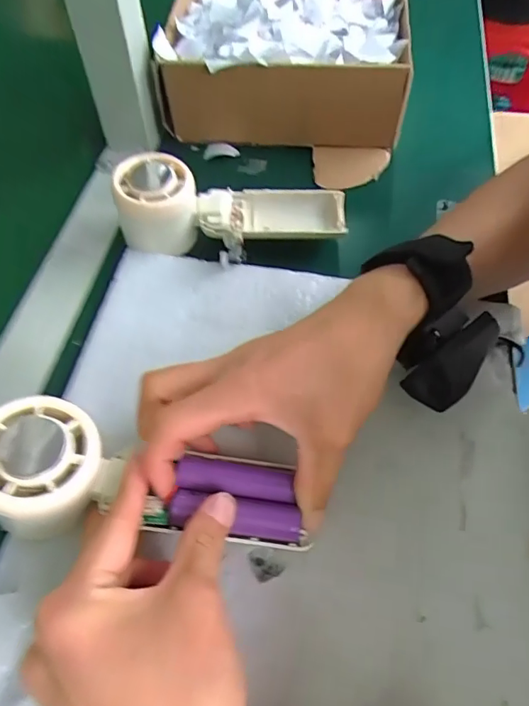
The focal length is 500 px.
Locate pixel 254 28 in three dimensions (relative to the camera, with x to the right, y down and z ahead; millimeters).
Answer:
(-8, -259, 403)

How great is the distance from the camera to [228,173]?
429mm

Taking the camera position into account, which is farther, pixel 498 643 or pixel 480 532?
pixel 480 532

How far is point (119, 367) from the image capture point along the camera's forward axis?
33.3 centimetres

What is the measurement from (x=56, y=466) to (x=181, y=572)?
76 millimetres

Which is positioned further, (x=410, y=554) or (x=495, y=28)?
(x=495, y=28)

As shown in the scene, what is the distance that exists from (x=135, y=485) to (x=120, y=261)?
0.187m

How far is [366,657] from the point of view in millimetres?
239

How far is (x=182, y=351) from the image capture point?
331 millimetres

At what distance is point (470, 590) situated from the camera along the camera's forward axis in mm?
250

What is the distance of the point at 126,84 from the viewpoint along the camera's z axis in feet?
1.295

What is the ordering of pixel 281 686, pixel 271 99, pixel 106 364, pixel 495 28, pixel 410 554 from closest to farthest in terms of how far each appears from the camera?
pixel 281 686
pixel 410 554
pixel 106 364
pixel 271 99
pixel 495 28

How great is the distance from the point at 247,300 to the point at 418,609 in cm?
20.8

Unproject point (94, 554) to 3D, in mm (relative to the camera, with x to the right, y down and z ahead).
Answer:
(-68, 80, 201)

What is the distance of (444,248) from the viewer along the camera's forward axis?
260mm

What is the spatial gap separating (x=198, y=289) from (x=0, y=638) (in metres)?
0.226

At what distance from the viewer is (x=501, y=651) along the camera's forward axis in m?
0.237

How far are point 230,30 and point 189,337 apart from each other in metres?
0.267

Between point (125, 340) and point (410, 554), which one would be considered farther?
point (125, 340)

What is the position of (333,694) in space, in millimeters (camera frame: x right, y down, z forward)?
(32, 157, 232)

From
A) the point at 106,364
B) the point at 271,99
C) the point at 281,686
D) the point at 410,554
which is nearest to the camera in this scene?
the point at 281,686

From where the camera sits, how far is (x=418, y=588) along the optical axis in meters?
0.251

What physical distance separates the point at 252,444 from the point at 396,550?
0.304 feet
